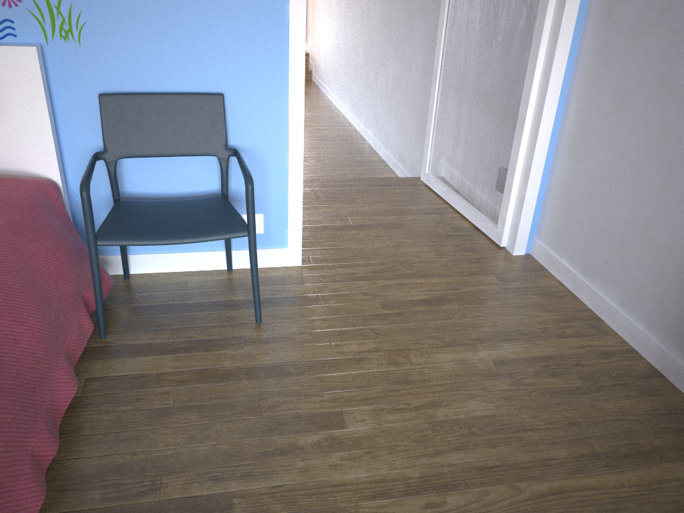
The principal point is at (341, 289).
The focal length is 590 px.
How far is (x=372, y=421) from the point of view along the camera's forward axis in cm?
158

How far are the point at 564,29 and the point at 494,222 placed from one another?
32.9 inches

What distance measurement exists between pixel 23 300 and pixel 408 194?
7.07 feet

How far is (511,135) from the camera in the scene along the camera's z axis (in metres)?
2.47

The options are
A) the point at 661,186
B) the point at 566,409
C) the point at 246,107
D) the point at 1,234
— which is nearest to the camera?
the point at 1,234

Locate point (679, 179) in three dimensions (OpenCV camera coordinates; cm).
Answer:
(99, -32, 174)

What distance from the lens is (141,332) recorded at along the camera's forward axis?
1901 millimetres

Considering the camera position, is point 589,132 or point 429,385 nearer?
point 429,385

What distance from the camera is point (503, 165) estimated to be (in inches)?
100

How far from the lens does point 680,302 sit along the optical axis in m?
1.76

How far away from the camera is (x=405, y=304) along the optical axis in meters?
2.14

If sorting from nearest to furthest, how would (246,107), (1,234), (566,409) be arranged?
1. (1,234)
2. (566,409)
3. (246,107)

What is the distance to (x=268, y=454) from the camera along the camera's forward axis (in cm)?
146

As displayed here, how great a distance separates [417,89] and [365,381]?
2.71 m

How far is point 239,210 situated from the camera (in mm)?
2219

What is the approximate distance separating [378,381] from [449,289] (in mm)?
660

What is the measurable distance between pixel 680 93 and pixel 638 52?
0.25 m

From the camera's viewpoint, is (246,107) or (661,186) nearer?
(661,186)

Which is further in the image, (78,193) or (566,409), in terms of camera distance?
(78,193)

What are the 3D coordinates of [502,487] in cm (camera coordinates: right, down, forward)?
(38, 47, 140)

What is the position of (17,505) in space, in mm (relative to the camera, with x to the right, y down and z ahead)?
(-613, 409, 1119)

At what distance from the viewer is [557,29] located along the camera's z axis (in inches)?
84.4

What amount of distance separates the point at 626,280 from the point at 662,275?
0.17 meters
